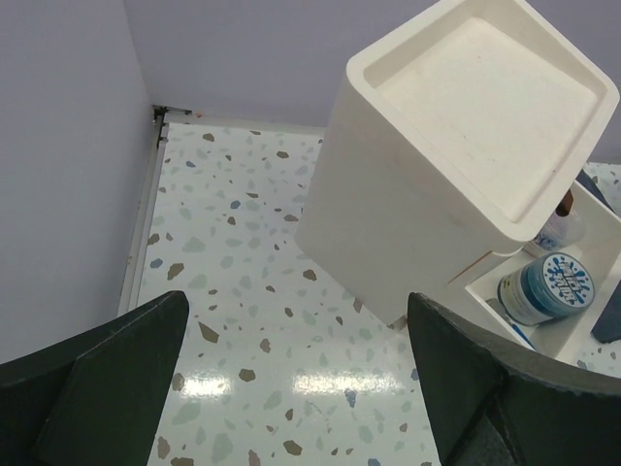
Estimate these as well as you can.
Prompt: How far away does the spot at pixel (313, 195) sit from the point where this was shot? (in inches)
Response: It's about 16.5 inches away.

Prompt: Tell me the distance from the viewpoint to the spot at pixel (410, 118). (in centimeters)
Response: The spot at pixel (410, 118) sits about 32.6 centimeters away.

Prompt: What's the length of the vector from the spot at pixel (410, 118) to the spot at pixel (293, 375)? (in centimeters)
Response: ~30.9 centimeters

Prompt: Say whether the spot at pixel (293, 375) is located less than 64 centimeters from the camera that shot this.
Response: yes

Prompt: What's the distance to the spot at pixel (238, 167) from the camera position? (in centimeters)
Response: 56.5 centimeters from the camera.

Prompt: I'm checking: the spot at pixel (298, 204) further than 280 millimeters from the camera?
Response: yes

